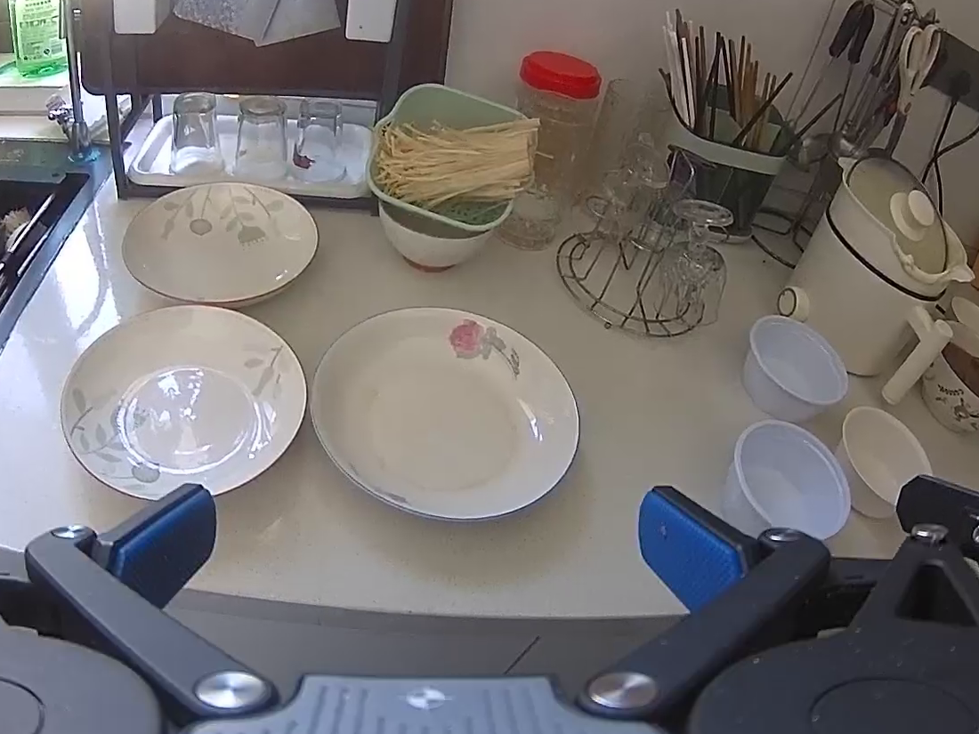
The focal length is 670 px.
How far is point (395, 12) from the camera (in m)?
0.556
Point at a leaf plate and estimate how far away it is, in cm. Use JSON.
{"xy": [222, 242], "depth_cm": 63.1}
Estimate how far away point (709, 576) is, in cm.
10.2
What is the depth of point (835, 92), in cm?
71.7
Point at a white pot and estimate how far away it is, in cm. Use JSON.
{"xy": [876, 269], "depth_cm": 56.7}
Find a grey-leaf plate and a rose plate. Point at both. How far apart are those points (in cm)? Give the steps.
Grey-leaf plate: at (186, 402), depth ≈ 48.7 cm
Rose plate: at (444, 415), depth ≈ 52.1 cm
Gap in the image plane ≈ 19.9 cm
Depth gap = 52.1 - 48.7 = 3.4 cm
Distance = sqrt(gap in the image plane^2 + depth gap^2) = sqrt(19.9^2 + 3.4^2) = 20.2 cm
